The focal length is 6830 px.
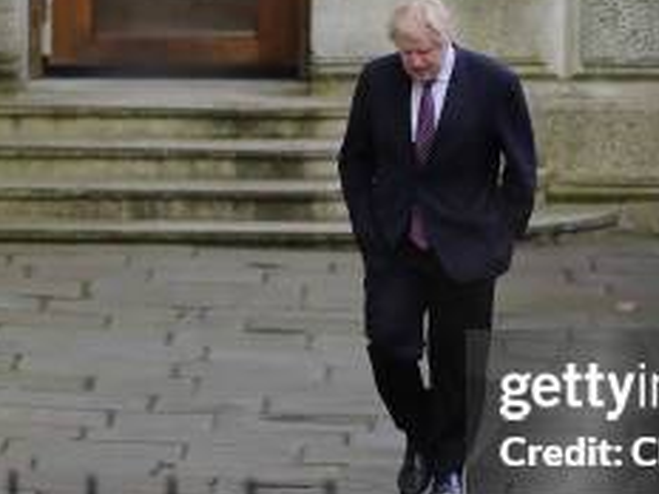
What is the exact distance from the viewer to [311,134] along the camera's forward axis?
2853 cm

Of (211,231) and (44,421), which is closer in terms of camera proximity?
(44,421)

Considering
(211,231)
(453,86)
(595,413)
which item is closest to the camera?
(595,413)

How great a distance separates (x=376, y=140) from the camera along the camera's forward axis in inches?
749

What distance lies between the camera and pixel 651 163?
95.6 ft

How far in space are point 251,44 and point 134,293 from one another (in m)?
4.90

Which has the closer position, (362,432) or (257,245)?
(362,432)

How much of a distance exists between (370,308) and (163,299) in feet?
21.9

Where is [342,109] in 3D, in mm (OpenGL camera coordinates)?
(53, 574, -28436)

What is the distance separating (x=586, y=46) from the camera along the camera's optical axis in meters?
29.1

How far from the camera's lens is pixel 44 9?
1199 inches

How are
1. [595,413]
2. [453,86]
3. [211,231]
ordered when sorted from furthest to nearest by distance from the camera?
[211,231] > [453,86] > [595,413]

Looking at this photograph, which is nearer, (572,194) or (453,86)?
(453,86)

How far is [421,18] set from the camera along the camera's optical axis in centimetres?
1864

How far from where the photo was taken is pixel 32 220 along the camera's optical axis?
27.7 metres

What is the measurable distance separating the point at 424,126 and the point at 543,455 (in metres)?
1.98

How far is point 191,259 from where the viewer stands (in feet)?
89.2

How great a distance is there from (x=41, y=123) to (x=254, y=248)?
1.50 m

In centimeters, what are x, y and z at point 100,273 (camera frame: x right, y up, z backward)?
(-89, -11, -2662)

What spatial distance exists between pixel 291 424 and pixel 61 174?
21.4ft

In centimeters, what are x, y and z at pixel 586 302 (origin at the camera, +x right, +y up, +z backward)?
(98, -21, -2610)

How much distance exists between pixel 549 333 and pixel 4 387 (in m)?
2.79

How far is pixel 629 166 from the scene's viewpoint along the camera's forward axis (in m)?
29.2
